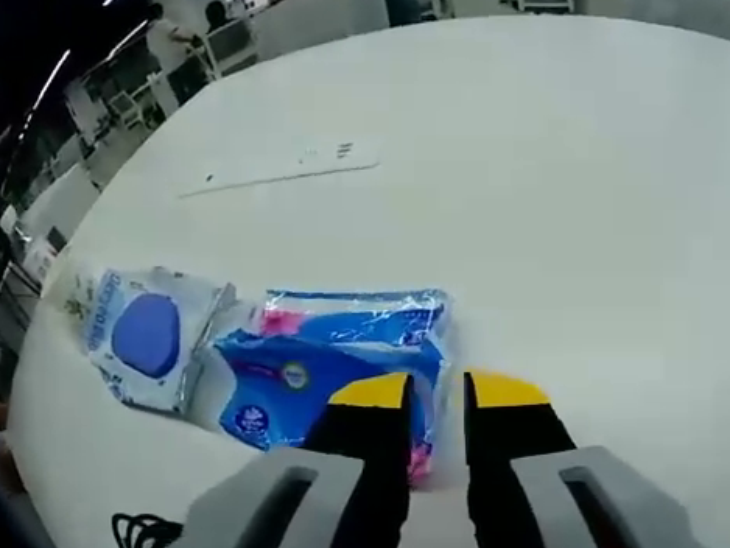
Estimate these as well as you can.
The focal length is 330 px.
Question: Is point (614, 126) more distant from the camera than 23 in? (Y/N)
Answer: N

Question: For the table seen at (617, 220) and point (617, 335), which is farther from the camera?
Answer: table seen at (617, 220)

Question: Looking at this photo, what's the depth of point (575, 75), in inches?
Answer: 13.2

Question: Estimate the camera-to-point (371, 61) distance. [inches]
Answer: 21.6

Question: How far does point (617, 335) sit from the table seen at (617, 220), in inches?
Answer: 4.0

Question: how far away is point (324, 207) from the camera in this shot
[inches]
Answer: 12.2

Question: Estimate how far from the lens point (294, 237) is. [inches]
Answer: 11.7

